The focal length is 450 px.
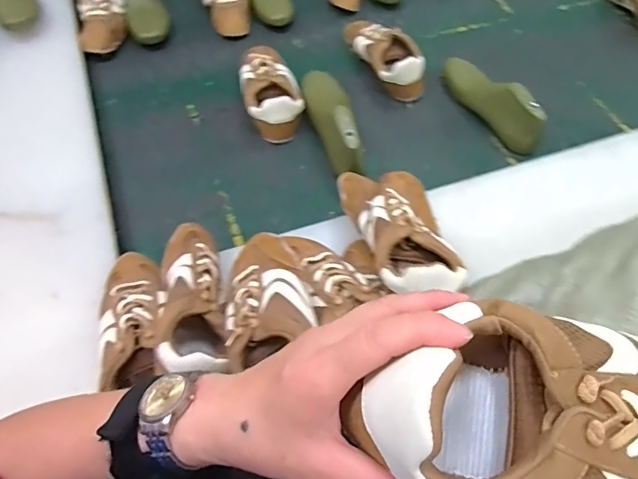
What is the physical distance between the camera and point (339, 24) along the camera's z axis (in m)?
1.050

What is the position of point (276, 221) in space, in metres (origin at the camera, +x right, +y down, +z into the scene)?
(-0.070, -0.029, 0.752)

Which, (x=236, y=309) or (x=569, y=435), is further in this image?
(x=236, y=309)

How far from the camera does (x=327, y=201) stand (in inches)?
30.09

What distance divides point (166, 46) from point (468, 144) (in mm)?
665

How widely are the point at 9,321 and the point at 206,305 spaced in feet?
0.965

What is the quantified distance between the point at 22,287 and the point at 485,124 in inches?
32.49

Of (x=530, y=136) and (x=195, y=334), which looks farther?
(x=530, y=136)

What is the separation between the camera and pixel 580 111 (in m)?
0.888

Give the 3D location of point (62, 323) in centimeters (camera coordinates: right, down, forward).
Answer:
(-34.7, 11.4, 61.6)

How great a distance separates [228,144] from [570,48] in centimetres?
79.1

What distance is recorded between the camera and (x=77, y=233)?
2.107ft

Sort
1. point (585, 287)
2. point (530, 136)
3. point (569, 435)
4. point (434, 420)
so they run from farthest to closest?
point (530, 136)
point (585, 287)
point (569, 435)
point (434, 420)

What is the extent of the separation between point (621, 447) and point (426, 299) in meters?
0.108

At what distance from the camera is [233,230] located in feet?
2.415

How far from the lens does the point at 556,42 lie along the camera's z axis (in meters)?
1.006

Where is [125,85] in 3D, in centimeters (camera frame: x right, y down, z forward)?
(-37.8, -30.1, 89.4)

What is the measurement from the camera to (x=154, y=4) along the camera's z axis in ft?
3.236

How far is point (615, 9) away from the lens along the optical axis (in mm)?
1089

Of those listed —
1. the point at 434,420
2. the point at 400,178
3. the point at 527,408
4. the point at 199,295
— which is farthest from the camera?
the point at 400,178

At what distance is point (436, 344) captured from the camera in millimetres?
190

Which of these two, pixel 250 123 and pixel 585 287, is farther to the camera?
pixel 250 123

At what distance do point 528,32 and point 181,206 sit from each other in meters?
0.868
